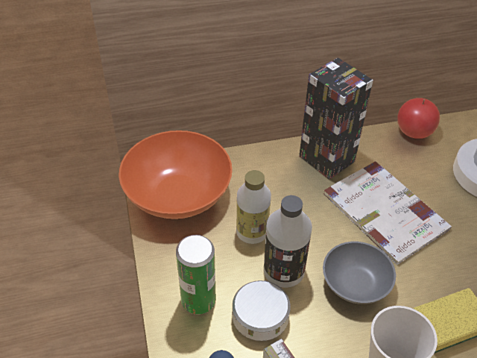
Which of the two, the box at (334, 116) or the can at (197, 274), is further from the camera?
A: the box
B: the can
A
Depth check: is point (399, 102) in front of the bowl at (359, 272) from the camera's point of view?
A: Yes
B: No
B
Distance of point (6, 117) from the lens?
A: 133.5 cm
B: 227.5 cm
B
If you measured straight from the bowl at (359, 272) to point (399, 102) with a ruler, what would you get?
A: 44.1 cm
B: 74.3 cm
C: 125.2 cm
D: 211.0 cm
B
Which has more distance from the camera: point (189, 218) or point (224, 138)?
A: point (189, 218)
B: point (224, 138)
B
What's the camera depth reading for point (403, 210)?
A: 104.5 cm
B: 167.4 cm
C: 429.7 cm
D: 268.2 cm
A
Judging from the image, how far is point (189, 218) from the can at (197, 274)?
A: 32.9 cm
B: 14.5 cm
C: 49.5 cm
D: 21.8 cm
D
